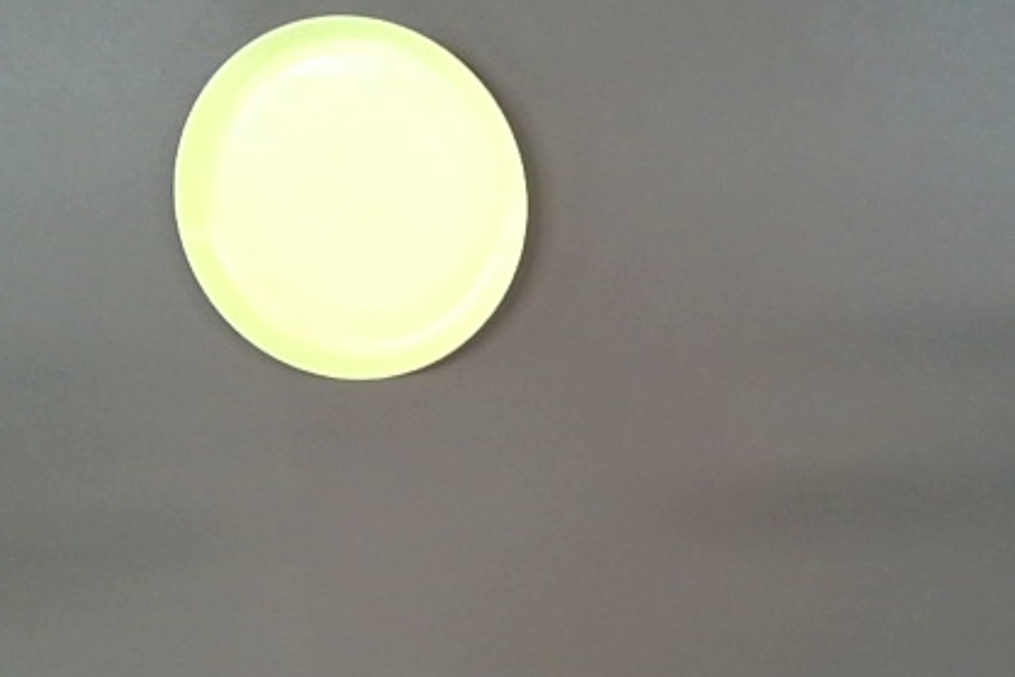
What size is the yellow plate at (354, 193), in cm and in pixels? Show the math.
Actual size ≈ 18.7 cm
Opposite edges: (350, 15), (350, 378)
Apparent size = 378 − 15 = 363 px
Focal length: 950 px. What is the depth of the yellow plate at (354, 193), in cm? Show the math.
Depth = focal length × actual size / apparent size = 950 × 18.7 / 363 = 48.9 cm
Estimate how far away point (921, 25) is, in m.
0.475
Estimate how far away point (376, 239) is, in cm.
51.0
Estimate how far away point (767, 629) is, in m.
0.582
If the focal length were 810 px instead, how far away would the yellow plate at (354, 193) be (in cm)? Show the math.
Depth = focal length × actual size / apparent size = 810 × 18.7 / 363 = 41.7 cm
